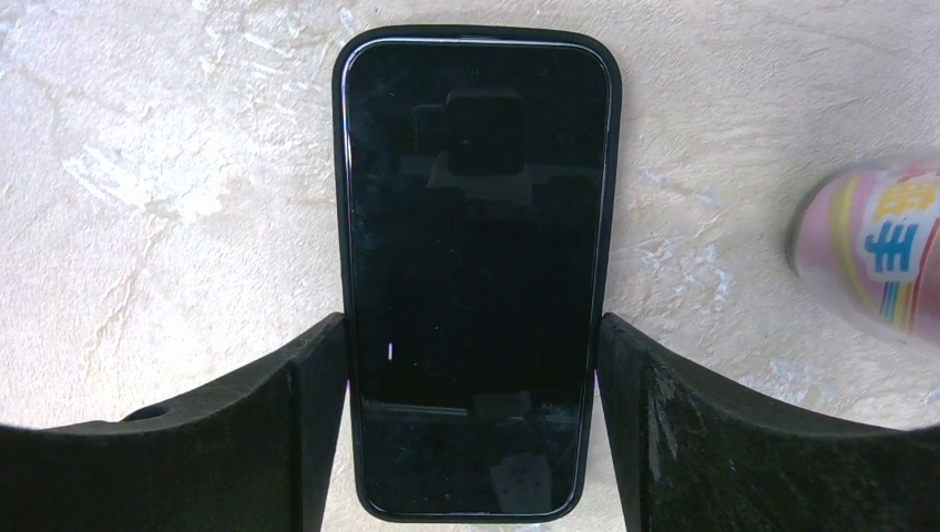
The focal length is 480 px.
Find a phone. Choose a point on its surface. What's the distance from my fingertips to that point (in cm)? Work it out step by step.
Where the fingertips would meet: pixel (473, 323), depth ≈ 15.0 cm
Phone: pixel (478, 108), depth ≈ 12.6 cm
Forward = object depth - fingertip depth = 12.6 - 15.0 = -2.4 cm
Right of the fingertips ≈ 0.1 cm
Down from the fingertips ≈ -5.9 cm
Total distance = sqrt(forward^2 + right^2 + down^2) = sqrt((-2.4)^2 + 0.1^2 + (-5.9)^2) = 6.4 cm
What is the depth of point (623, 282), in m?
0.149
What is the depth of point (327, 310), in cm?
15.2
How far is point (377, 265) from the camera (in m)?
0.137
